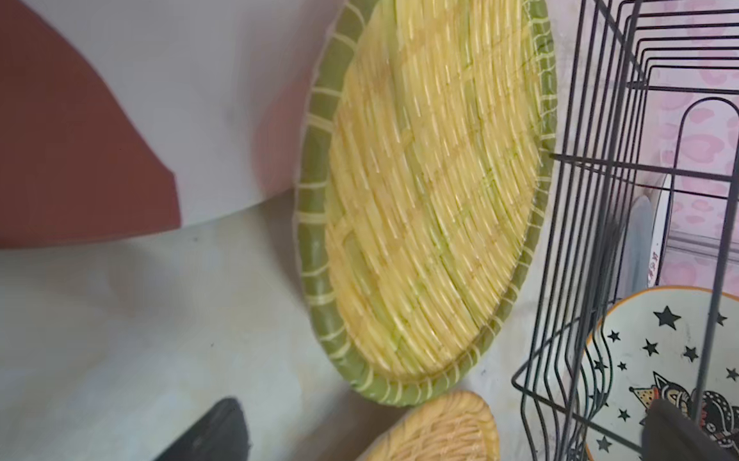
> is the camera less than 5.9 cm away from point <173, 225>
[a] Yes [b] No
[b]
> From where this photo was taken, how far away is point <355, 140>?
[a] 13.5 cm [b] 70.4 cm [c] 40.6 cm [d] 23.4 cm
[a]
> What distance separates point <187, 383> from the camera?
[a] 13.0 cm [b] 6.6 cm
[a]
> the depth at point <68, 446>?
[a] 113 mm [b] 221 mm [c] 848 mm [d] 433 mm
[a]
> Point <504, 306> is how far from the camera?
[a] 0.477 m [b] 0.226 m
[b]
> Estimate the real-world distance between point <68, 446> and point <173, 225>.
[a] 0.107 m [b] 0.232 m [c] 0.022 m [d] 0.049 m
[d]
